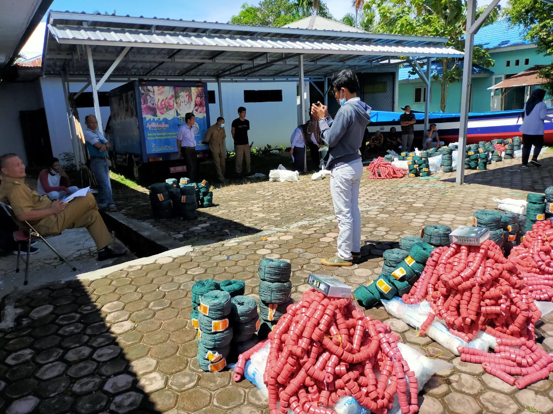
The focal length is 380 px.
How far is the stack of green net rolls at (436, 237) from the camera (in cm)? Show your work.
Edges: (422, 232), (451, 232)
Actual size ~ 27.3 cm
Size in pixels = 451 - 422 = 29 px
Distance = focal length * actual size / size in pixels = 380 * 27.3 / 29 = 357.7 cm
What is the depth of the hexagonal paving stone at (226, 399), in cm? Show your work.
Edges: (212, 401), (244, 393)
Actual size ~ 20.8 cm
Size in pixels = sqrt((244 - 212)**2 + (401 - 393)**2) = 33 px
Distance = focal length * actual size / size in pixels = 380 * 20.8 / 33 = 239.5 cm
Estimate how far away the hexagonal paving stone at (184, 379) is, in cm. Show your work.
Edges: (168, 385), (197, 375)
Actual size ~ 21.0 cm
Size in pixels = sqrt((197 - 168)**2 + (385 - 375)**2) = 31 px
Distance = focal length * actual size / size in pixels = 380 * 21.0 / 31 = 257.4 cm
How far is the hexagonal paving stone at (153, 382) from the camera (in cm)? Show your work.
Edges: (139, 386), (165, 376)
Actual size ~ 19.3 cm
Size in pixels = sqrt((165 - 139)**2 + (386 - 376)**2) = 28 px
Distance = focal length * actual size / size in pixels = 380 * 19.3 / 28 = 261.9 cm
